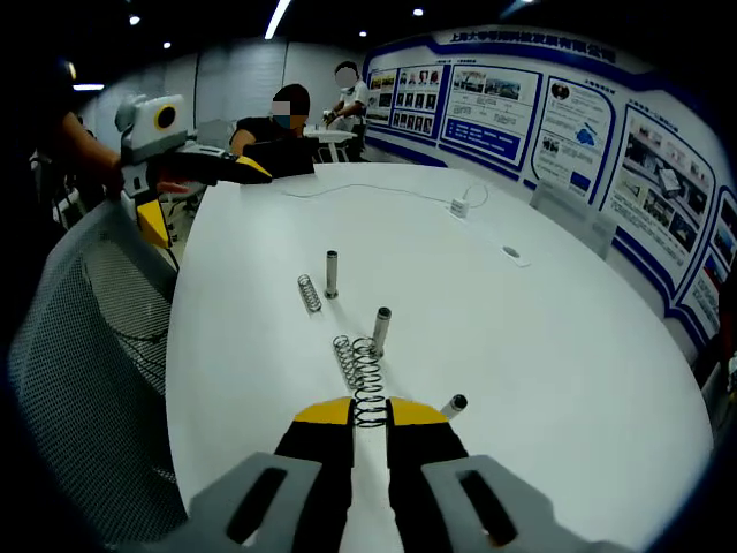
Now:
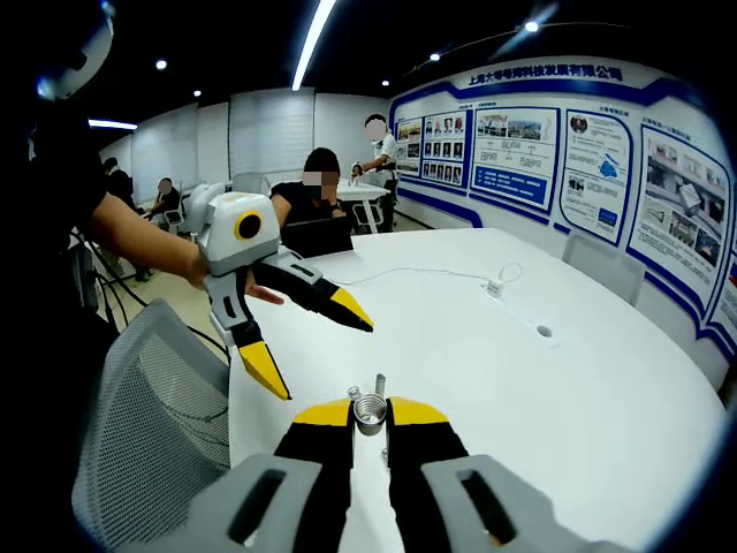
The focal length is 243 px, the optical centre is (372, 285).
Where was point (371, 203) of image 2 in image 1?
[337, 146]
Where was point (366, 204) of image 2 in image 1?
[332, 147]
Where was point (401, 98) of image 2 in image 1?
[377, 50]
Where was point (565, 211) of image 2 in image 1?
[537, 169]
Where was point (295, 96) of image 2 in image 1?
[267, 44]
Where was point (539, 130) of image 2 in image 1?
[518, 91]
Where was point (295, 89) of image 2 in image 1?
[268, 37]
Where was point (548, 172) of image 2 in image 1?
[523, 130]
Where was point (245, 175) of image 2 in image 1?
[211, 123]
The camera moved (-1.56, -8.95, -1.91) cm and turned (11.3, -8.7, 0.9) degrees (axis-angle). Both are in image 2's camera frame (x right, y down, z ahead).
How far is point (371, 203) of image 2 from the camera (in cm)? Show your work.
Same point in image 1: (337, 146)
Lens distortion: too large to triangulate
Depth: about 250.5 cm
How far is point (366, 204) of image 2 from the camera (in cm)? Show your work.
Same point in image 1: (332, 147)
Lens distortion: too large to triangulate
Depth: about 225.6 cm
